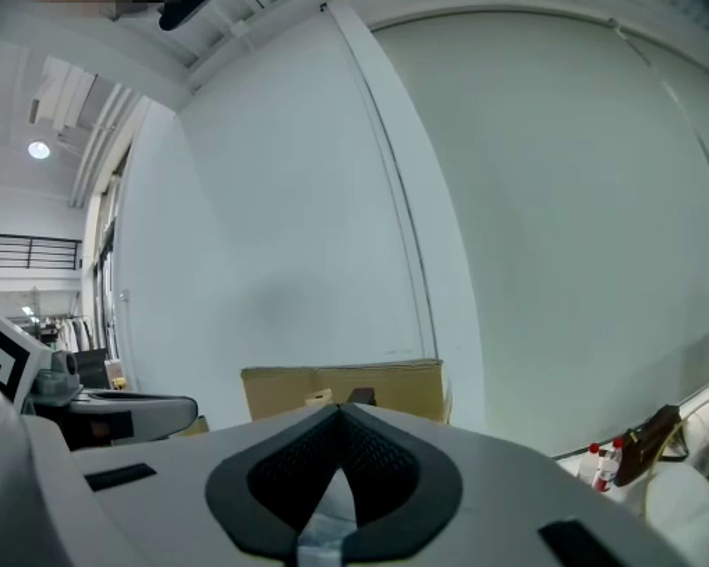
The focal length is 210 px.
**If I'm looking through this camera, how far away is the point at (493, 308)? Give it in cm. Return JSON.**
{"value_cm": 46.6}

**How much further from the camera does the point at (284, 169) appear to be than the point at (510, 284)? Give it in cm. Return JSON.**
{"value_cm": 15.2}

**quick q: the point at (382, 257) under 100 centimetres from the cam? Return JSON.**
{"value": true}

**Is the point at (169, 361) less than 40 centimetres away from where the picture was taken? Return JSON.**
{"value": false}

**Between the point at (510, 284) and the point at (493, 308), how far is it? Give it in cm. Return JSON.**
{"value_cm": 7.2}

**Which one's nearer, the point at (311, 222) or the point at (195, 236)? Return JSON.**
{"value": "point at (311, 222)"}

